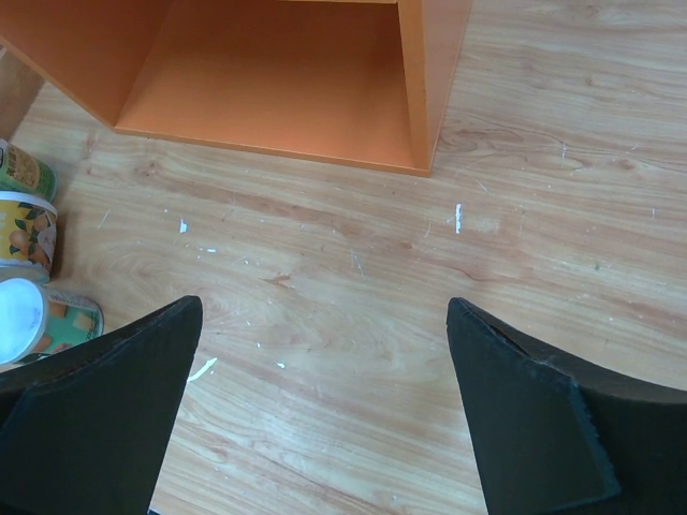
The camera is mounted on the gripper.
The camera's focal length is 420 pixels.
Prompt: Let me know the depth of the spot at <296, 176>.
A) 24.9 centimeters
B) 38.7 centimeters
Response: B) 38.7 centimeters

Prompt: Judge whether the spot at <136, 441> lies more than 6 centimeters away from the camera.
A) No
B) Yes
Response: B) Yes

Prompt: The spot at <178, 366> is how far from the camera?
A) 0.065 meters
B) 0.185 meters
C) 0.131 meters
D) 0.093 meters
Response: C) 0.131 meters

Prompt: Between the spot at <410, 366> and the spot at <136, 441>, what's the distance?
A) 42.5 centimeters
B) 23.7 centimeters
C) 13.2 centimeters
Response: B) 23.7 centimeters

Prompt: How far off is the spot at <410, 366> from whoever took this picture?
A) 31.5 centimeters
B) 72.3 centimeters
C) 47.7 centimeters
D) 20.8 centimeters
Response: A) 31.5 centimeters

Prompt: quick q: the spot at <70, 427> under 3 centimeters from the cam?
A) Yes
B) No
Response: B) No

